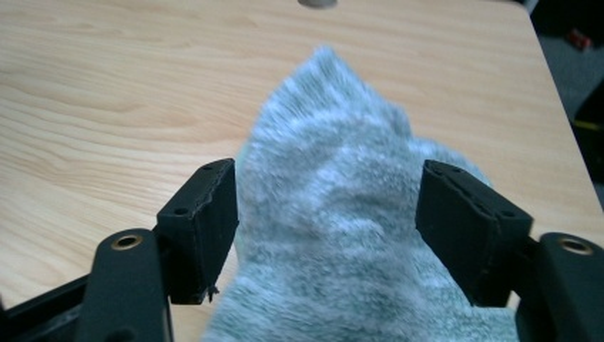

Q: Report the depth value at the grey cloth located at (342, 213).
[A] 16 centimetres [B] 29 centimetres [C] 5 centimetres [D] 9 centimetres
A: A
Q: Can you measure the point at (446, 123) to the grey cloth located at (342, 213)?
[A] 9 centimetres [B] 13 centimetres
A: B
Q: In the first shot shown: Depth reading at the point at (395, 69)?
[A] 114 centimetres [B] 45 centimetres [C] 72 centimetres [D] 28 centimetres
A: D
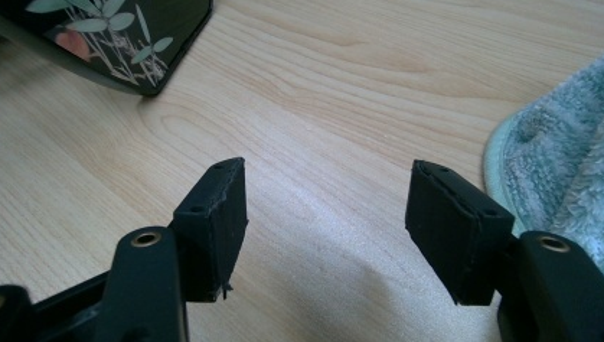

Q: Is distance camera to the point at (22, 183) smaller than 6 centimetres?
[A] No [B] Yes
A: A
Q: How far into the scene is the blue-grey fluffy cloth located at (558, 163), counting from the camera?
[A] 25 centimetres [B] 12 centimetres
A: B
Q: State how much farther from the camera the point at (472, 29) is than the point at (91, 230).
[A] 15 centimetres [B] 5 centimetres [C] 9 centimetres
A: C
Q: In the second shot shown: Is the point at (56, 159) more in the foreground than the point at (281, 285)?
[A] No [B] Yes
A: A
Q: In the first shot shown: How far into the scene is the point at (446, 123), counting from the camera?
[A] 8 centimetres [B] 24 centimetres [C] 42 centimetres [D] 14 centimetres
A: B
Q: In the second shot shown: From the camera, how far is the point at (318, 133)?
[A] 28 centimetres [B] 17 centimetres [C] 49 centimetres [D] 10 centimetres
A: B
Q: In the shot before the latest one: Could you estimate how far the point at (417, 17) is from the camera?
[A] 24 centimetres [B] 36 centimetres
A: B
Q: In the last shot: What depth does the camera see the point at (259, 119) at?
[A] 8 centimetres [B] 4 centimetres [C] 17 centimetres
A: C
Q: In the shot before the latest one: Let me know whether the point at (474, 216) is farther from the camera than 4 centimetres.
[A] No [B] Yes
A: B
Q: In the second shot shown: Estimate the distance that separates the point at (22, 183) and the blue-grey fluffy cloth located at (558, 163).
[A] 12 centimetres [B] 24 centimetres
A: B
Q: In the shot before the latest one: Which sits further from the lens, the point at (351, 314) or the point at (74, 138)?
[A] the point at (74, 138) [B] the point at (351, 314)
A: A
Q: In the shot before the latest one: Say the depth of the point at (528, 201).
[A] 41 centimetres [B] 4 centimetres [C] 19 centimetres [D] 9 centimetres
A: C
